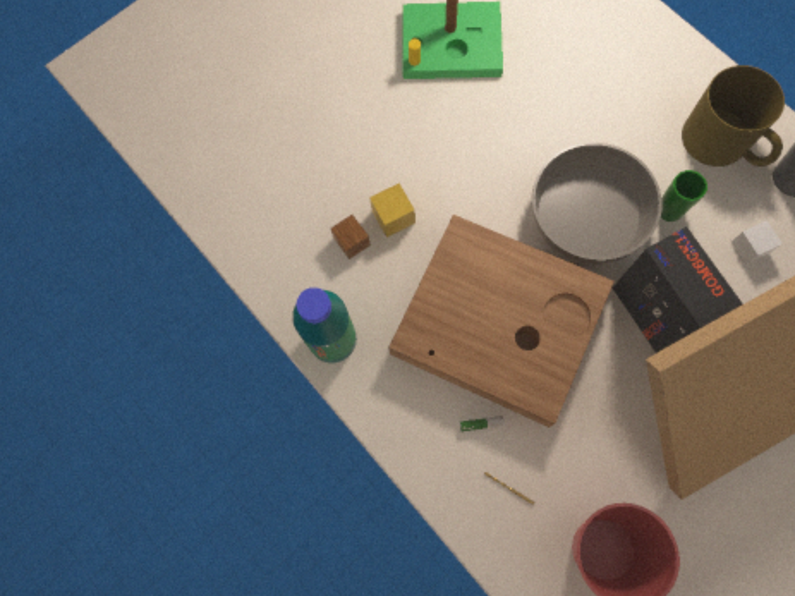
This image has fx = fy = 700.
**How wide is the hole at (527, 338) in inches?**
1 inch

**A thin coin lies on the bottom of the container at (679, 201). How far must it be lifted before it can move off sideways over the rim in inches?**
2 inches

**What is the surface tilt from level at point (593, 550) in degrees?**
0 deg

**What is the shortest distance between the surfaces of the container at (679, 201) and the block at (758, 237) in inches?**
2 inches

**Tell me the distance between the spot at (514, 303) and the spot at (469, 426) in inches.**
5 inches

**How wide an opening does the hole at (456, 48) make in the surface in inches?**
1 inch

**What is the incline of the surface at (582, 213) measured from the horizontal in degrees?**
0 deg

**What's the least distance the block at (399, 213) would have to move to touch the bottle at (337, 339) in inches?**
4 inches

